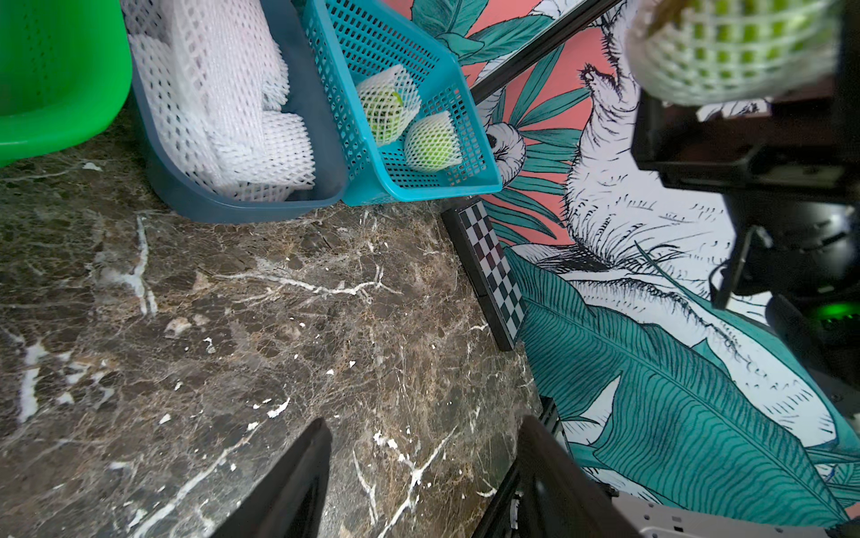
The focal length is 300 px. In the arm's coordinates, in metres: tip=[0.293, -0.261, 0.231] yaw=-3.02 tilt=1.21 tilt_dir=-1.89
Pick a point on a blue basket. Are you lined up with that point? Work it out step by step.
Blue basket: pixel (419, 193)
Where the gripper would land if lowered vertically: (196, 444)
Gap right in the picture ≈ 0.105 m
Gap up in the picture ≈ 0.228 m
Picture right, in the arm's axes = (cos(yaw), sin(yaw)) = (cos(-3.02), sin(-3.02)) = (-0.993, -0.121)
Picture up, in the arm's axes = (-sin(yaw), cos(yaw)) = (0.121, -0.993)
Move = gap right × picture right + gap up × picture up = 0.105 × (-0.993, -0.121) + 0.228 × (0.121, -0.993) = (-0.077, -0.239) m
New position = tip + move = (0.293, -0.261) + (-0.077, -0.239) = (0.216, -0.500) m
Length of the move = √((-0.077)² + (-0.239)²) = 0.251 m
Lined up (within 0.02 m)? 0.251 ≥ 0.02, so no
